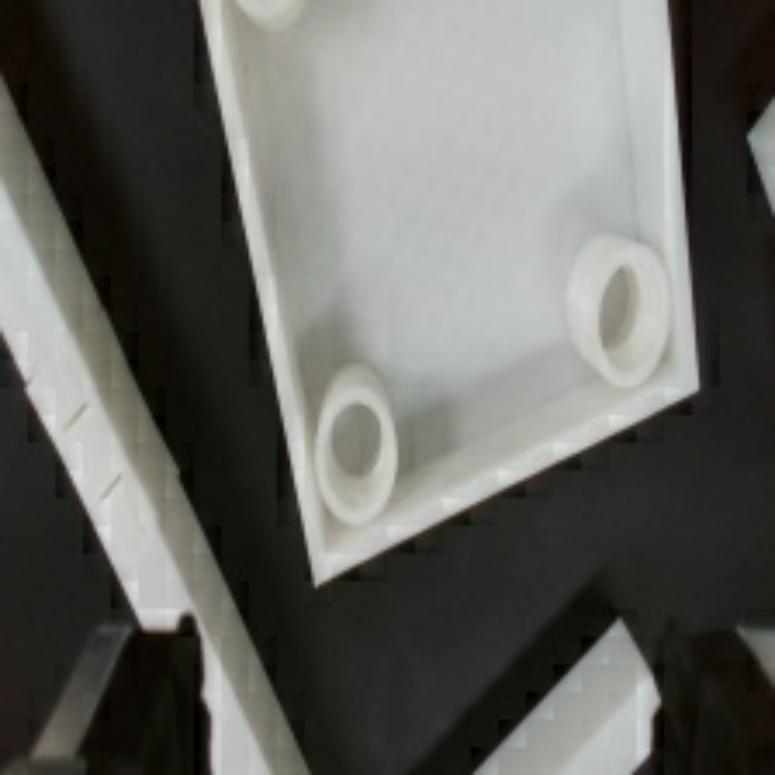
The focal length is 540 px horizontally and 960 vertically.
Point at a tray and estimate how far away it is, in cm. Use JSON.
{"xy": [451, 209], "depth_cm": 23.1}
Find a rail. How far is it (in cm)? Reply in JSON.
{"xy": [105, 451], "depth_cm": 20.8}
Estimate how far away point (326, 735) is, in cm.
26.1
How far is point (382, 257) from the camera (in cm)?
23.2
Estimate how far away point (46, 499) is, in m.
0.233
